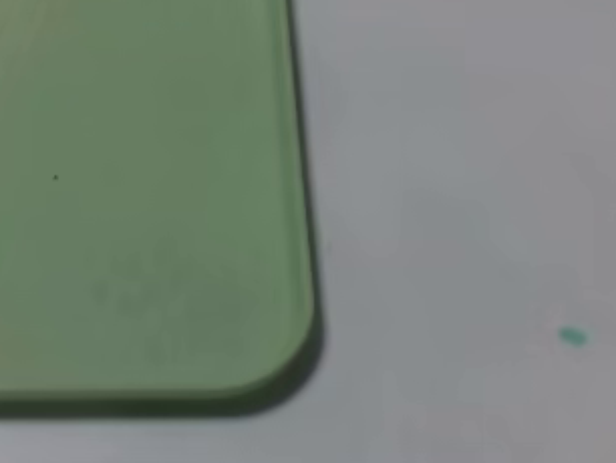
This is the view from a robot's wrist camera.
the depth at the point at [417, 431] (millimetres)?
386 mm
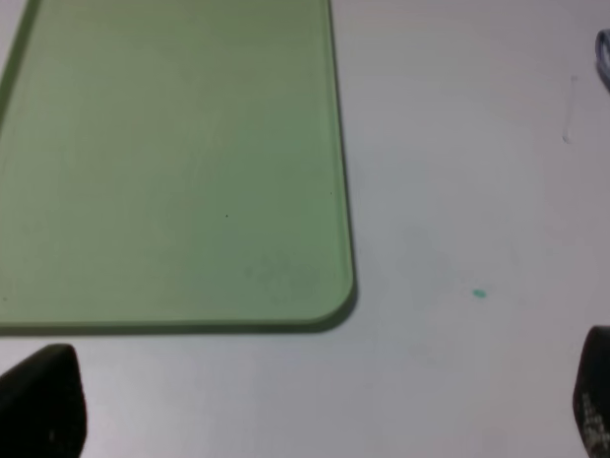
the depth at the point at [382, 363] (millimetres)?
372 mm
